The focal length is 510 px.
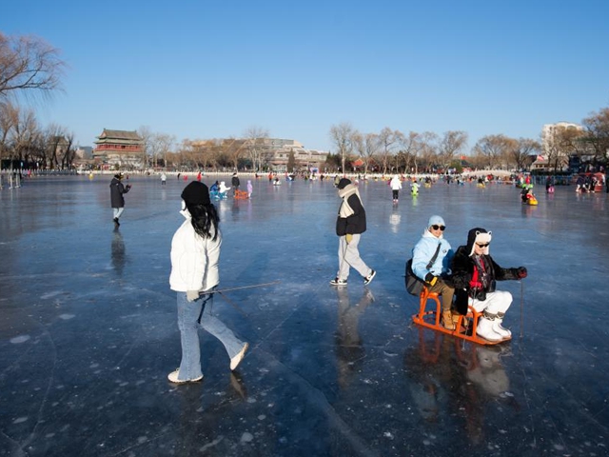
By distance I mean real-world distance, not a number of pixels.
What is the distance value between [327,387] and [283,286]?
312cm

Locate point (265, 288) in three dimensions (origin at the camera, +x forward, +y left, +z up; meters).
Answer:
(6.61, 0.50, -0.78)

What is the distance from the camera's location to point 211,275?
372cm

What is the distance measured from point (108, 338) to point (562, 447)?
380cm

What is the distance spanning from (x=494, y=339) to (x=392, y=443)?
6.43 feet

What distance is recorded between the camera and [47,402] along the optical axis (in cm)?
353

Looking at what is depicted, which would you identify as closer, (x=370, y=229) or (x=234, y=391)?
(x=234, y=391)

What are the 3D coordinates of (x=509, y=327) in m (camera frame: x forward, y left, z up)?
(4.97, -2.03, -0.99)

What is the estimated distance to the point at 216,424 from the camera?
3.21 meters

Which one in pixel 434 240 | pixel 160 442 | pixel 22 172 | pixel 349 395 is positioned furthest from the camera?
pixel 22 172

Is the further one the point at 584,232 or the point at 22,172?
the point at 22,172

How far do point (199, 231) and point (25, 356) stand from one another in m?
2.07

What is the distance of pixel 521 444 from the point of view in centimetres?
291

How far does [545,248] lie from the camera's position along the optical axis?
983cm

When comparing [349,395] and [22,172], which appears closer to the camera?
[349,395]

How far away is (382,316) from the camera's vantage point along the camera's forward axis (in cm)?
543

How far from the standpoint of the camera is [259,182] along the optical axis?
5884 centimetres

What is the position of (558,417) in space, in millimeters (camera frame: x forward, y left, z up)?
(3210, -1630, -1215)

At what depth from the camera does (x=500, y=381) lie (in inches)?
148

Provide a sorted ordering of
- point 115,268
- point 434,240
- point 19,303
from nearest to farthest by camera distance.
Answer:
1. point 434,240
2. point 19,303
3. point 115,268

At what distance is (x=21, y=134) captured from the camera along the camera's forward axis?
234 ft

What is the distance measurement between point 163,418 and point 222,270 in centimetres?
452

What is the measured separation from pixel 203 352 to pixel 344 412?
63.0 inches
